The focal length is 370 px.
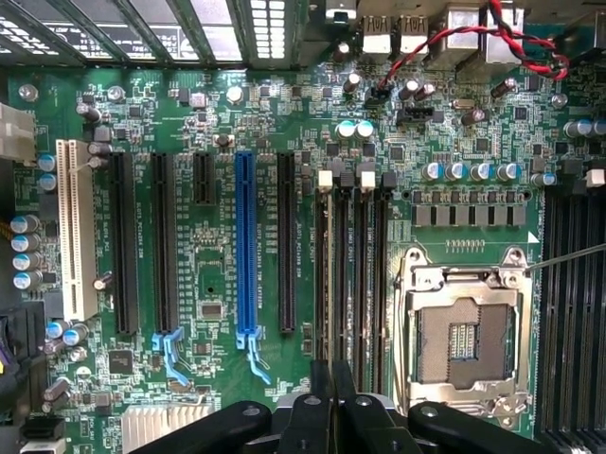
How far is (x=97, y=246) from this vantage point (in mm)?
189

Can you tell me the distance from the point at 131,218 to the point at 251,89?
9.0 cm

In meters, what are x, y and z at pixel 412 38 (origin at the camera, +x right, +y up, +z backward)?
(0.053, 0.092, -0.177)

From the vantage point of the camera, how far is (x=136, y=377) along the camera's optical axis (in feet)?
0.643

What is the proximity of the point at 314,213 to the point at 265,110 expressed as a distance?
59 millimetres

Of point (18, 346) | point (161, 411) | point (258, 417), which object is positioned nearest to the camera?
point (258, 417)

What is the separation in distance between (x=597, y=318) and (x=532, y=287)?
4.2 cm

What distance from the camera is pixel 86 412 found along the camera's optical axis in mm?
196

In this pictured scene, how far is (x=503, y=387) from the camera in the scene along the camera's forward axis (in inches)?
8.01

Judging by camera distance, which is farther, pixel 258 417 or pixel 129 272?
pixel 129 272

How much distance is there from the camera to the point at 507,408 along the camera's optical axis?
0.204m

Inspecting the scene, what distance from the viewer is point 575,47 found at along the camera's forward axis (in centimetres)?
18.4

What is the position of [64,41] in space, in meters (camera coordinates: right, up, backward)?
(-0.103, 0.083, -0.160)

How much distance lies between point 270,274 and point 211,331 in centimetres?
4.3

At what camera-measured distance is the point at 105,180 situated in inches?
7.38

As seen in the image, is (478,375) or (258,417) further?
(478,375)

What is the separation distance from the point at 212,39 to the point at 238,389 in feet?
0.570

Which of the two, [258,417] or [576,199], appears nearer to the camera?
[258,417]

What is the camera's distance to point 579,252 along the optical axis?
6.71 inches

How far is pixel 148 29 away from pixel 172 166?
0.063 meters

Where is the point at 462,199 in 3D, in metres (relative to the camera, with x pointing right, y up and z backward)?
(0.086, 0.017, -0.199)

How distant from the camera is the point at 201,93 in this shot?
0.618ft

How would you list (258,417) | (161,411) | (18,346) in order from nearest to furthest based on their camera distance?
(258,417)
(18,346)
(161,411)
